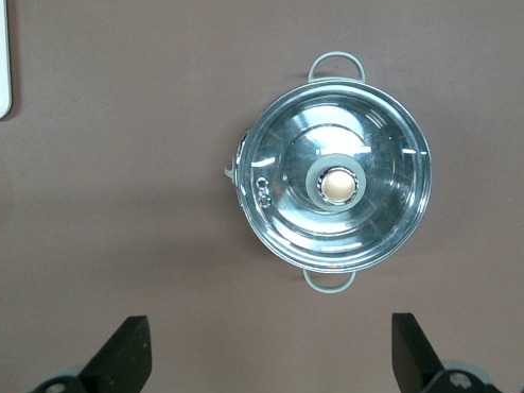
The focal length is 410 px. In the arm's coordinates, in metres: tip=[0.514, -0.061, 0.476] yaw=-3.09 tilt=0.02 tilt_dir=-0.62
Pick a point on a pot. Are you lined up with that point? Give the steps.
Pot: pixel (333, 182)
Going straight down, the gripper lands at: (292, 183)
Offset right in the picture ~ 0.048 m
Offset up in the picture ~ 0.017 m
Picture right, in the arm's axes = (cos(yaw), sin(yaw)) = (cos(-3.09), sin(-3.09)) = (-0.999, -0.052)
Picture up, in the arm's axes = (-sin(yaw), cos(yaw)) = (0.052, -0.999)
Move = offset right * picture right + offset up * picture up = 0.048 * (-0.999, -0.052) + 0.017 * (0.052, -0.999) = (-0.047, -0.019) m
New position = tip + move = (0.514, -0.061) + (-0.047, -0.019) = (0.467, -0.080) m
Length of the move = sqrt((-0.047)**2 + (-0.019)**2) = 0.051 m
Lined up (within 0.02 m)? 0.051 >= 0.02, so no
